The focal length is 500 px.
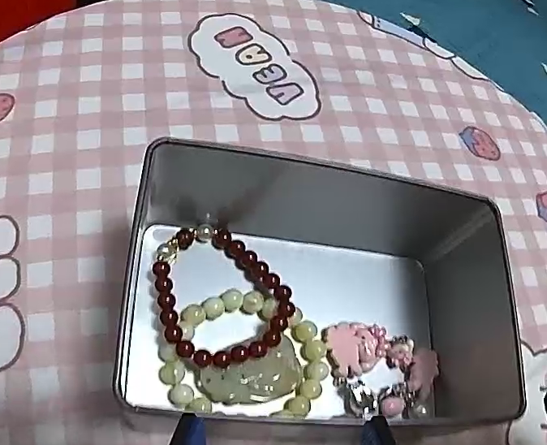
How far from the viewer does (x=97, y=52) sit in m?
0.270

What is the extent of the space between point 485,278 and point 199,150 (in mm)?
127

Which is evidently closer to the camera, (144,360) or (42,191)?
(144,360)

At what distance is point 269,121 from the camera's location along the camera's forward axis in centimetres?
27.4

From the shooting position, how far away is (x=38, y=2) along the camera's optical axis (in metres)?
0.955

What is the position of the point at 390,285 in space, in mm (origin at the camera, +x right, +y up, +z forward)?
(58, -30, 242)

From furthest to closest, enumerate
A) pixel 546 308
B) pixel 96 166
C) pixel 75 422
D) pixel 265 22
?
pixel 265 22 → pixel 546 308 → pixel 96 166 → pixel 75 422

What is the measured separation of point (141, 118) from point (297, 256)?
0.109 m

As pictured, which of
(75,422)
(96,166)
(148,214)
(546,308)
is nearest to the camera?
(75,422)

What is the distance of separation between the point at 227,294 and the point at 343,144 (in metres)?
0.117

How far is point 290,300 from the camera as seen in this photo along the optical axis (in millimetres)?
225

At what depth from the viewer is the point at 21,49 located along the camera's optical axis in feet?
0.849

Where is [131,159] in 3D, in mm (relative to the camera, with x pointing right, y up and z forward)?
(-70, 33, 241)

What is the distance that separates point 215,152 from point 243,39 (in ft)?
0.506

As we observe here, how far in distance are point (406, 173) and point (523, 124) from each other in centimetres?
13.4

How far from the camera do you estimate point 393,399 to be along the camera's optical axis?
0.691 ft

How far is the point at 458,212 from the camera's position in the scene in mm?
205

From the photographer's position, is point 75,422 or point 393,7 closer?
point 75,422

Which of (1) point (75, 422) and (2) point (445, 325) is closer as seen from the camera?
(1) point (75, 422)

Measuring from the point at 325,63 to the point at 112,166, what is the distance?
15.1 cm

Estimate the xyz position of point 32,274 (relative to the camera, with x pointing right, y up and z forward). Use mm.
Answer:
(-107, -20, 202)

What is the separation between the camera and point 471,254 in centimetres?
20.9

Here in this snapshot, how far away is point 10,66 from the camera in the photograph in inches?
9.91
